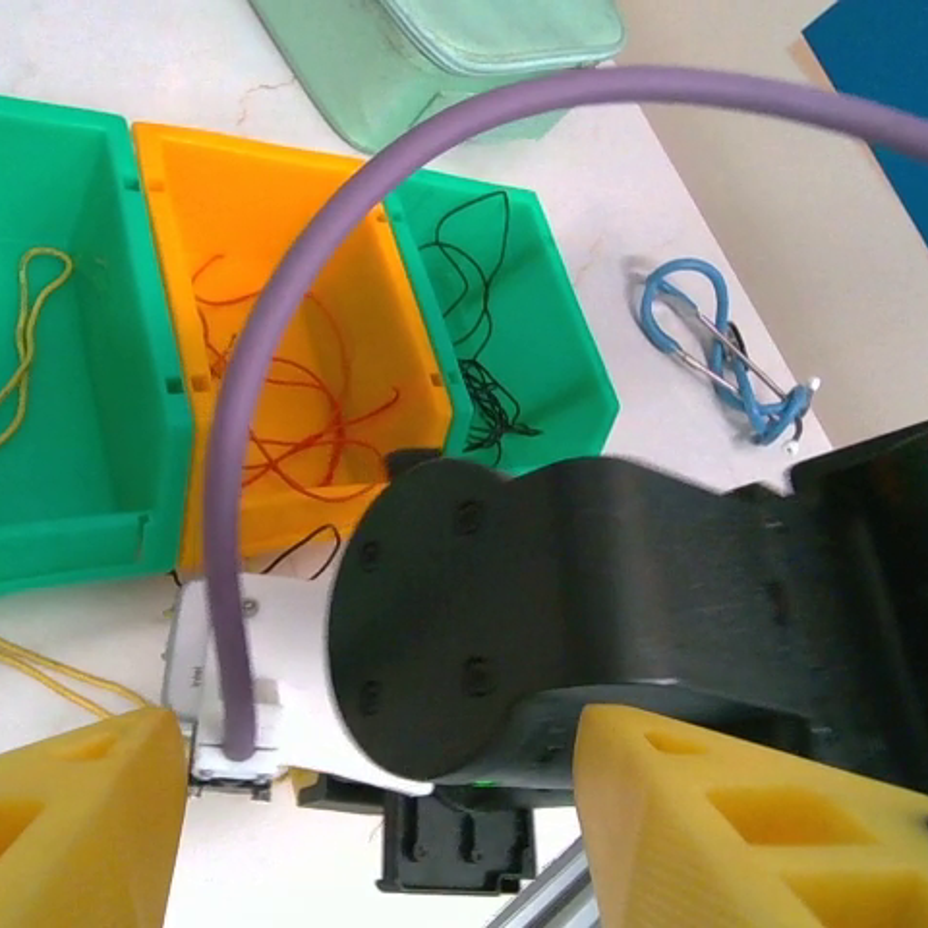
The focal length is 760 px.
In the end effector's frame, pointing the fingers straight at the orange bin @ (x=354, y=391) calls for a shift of 0.010m to the left and 0.063m down.
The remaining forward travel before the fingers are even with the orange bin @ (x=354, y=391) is 0.296m.
